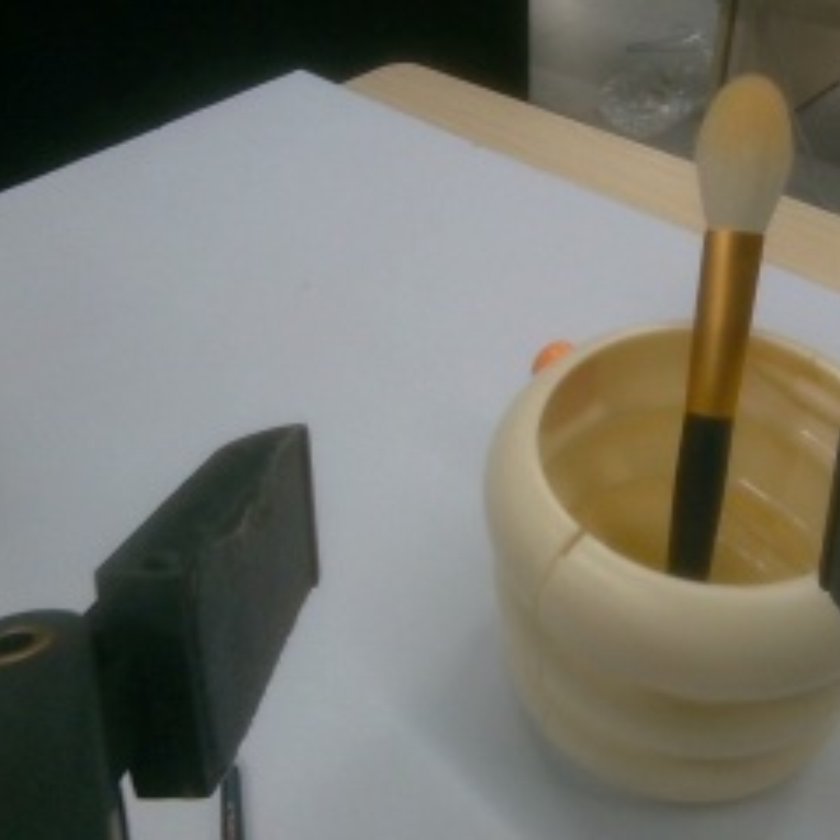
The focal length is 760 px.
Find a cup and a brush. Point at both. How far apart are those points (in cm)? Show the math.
Cup: at (687, 680), depth: about 15.5 cm
Brush: at (743, 148), depth: about 17.3 cm
Gap in the image plane: about 11.6 cm
Depth gap = 17.3 - 15.5 = 1.8 cm
Distance = sqrt(gap in the image plane^2 + depth gap^2) = sqrt(11.6^2 + 1.8^2) = 11.7 cm
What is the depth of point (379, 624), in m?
0.255
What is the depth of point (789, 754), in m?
0.189
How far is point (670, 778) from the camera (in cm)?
19.2
